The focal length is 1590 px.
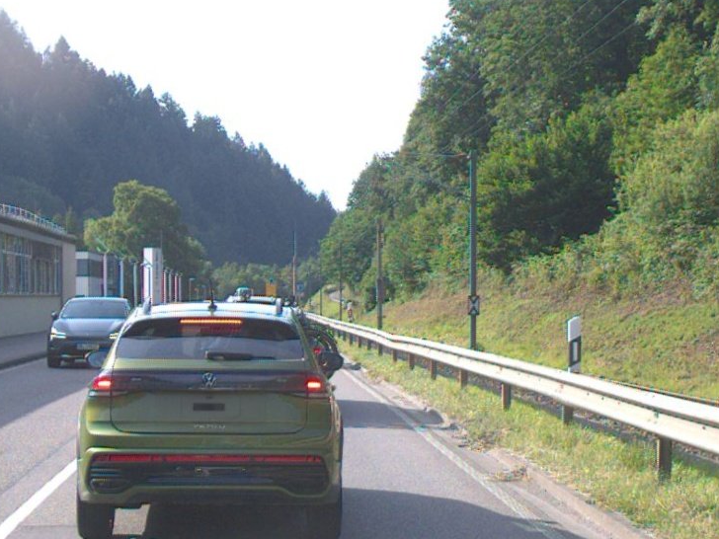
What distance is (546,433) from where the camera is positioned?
16035mm

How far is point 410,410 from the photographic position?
23148mm

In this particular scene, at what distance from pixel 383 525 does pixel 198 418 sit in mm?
2137

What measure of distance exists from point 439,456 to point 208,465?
23.8ft

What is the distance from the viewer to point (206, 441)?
30.9 feet

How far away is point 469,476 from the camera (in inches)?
562

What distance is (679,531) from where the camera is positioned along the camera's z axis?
10.0 meters

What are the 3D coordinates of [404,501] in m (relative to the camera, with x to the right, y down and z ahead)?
(0.34, 1.72, 12.36)

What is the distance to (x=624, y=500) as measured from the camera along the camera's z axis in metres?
11.5

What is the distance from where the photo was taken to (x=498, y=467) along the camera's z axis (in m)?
15.5

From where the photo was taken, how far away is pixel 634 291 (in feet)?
199

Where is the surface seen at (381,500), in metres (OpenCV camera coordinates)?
(0.17, 1.72, 12.38)

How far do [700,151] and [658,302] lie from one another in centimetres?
527

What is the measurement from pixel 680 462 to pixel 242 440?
15.7 feet

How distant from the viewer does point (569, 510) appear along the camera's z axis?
12111mm

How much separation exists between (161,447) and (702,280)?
4403 cm

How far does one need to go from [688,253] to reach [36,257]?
86.6ft

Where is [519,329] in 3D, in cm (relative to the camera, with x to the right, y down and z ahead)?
(714, 254, 7159)
